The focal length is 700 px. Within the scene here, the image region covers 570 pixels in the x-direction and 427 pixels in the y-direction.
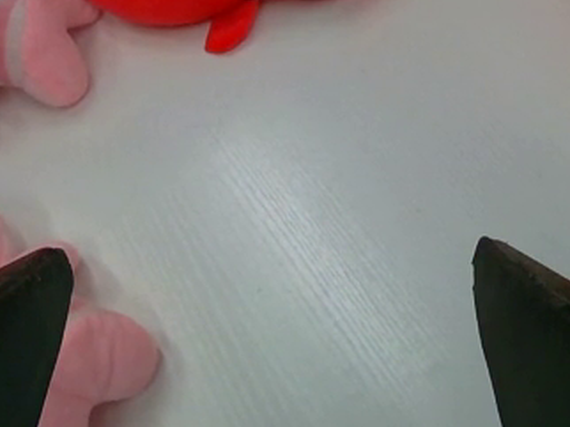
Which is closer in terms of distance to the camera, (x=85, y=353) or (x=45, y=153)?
(x=85, y=353)

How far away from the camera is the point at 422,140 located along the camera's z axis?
0.391 metres

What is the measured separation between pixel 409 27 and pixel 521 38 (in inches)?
2.62

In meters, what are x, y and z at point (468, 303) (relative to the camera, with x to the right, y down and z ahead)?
(0.091, 0.045, 0.349)

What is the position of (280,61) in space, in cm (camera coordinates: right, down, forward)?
(-0.3, -9.5, 43.2)

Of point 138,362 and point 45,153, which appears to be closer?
point 138,362

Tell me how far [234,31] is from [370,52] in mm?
88

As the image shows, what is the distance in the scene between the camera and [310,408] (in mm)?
344

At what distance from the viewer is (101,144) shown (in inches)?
17.06

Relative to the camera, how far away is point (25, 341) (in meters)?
0.126

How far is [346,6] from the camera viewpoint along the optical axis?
1.444 ft

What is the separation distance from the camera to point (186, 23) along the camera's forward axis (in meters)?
0.458

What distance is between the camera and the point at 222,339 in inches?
14.46

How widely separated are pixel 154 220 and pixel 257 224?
61mm

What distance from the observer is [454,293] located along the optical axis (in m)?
0.353

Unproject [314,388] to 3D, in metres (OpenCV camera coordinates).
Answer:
(0.014, 0.085, 0.348)

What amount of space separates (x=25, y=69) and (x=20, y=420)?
1.084 ft

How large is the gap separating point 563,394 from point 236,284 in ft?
0.935

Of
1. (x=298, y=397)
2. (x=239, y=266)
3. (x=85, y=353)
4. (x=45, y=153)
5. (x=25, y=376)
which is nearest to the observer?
(x=25, y=376)

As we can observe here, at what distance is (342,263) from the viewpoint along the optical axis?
1.217ft

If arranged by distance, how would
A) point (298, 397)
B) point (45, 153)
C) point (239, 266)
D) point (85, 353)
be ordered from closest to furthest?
1. point (85, 353)
2. point (298, 397)
3. point (239, 266)
4. point (45, 153)

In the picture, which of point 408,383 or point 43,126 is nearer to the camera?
point 408,383

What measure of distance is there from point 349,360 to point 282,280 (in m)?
0.055
